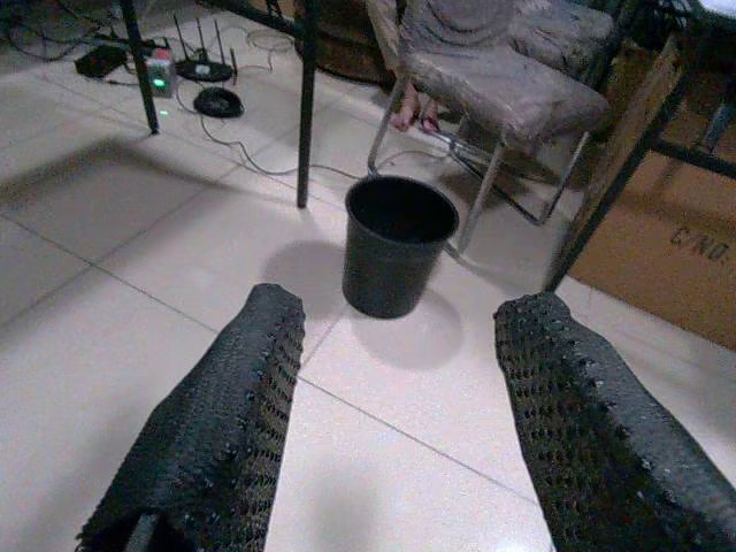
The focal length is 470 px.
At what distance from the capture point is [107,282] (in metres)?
1.019

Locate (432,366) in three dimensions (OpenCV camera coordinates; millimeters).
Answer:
(139, 201, 1005)

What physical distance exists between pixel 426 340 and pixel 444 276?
219 millimetres

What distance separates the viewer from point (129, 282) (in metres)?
1.027

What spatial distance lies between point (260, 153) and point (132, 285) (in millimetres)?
615

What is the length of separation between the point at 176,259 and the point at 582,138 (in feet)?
3.510

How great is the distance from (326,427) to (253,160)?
2.876 ft

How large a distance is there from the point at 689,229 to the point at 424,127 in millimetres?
946

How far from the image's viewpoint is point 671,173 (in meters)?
1.011

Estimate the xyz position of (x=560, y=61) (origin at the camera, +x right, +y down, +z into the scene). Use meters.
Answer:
(0.566, -0.620, 1.371)

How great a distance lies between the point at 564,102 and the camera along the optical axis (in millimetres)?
1090

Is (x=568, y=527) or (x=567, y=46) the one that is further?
(x=567, y=46)

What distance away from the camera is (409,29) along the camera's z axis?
1155mm

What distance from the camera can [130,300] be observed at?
99.6 cm

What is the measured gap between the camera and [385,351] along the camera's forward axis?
39.82 inches

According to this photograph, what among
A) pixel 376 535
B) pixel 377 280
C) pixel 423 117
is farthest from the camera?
pixel 423 117

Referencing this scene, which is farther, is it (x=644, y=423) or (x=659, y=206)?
(x=659, y=206)

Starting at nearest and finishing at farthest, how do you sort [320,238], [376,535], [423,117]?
[376,535], [320,238], [423,117]

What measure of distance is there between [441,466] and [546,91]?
0.882 metres

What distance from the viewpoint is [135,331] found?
0.949 m

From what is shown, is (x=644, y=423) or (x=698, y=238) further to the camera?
(x=698, y=238)

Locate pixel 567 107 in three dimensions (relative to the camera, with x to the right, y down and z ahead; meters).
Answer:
(0.466, -0.385, 1.090)

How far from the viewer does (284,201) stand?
1.310 meters
